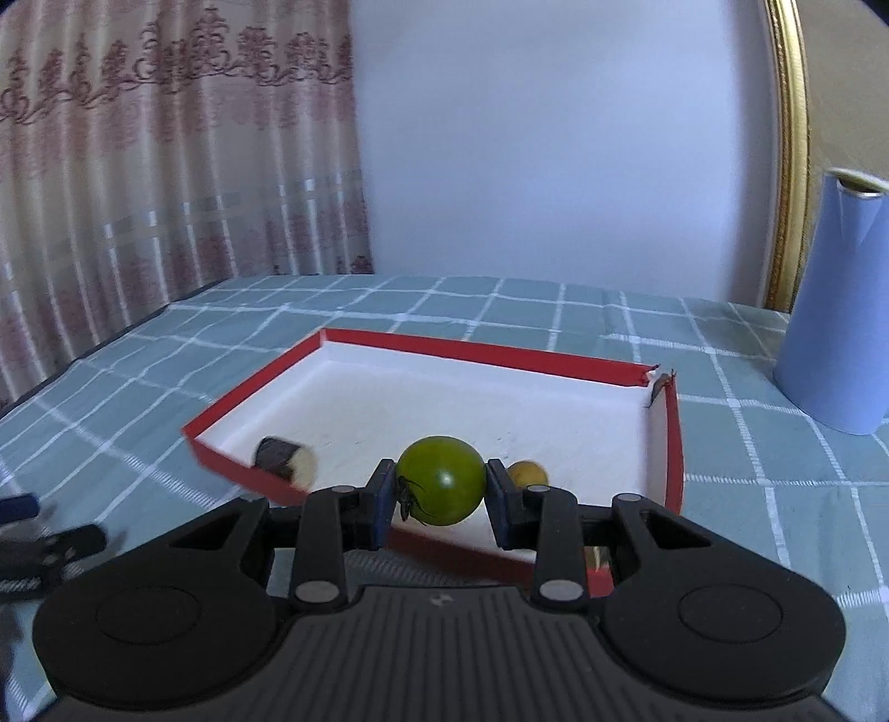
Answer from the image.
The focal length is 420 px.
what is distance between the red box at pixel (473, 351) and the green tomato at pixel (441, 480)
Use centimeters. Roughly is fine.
23

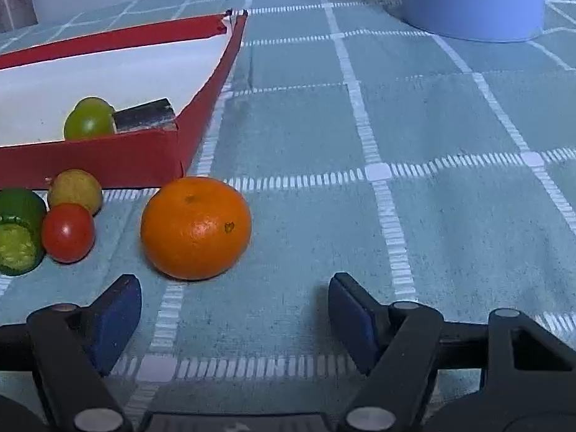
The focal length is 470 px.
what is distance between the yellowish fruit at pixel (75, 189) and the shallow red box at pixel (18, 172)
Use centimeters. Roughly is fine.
6

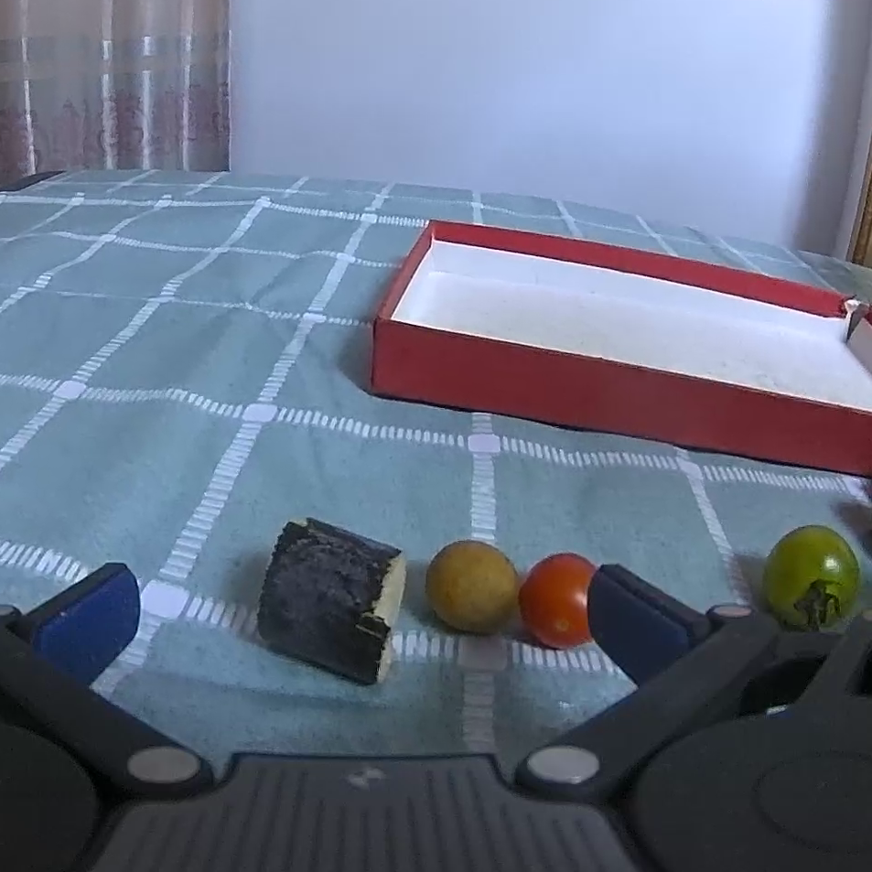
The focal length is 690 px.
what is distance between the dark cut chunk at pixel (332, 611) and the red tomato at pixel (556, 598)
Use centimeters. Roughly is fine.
6

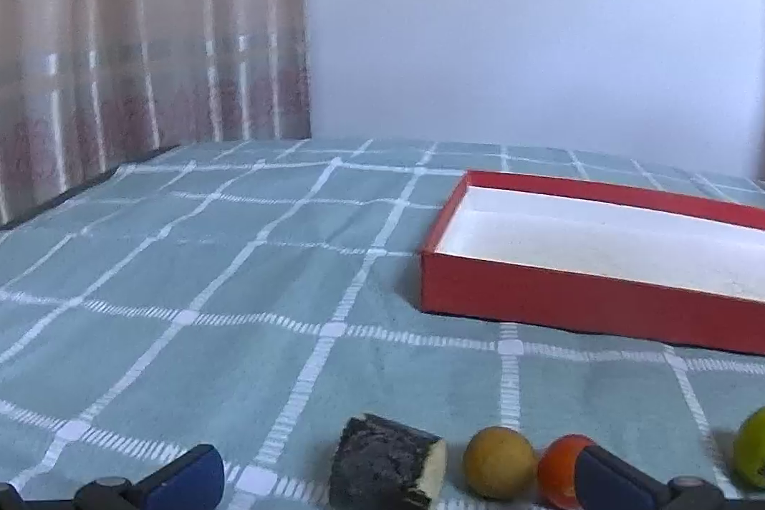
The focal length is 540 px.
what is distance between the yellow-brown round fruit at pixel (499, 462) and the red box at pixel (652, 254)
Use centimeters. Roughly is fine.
26

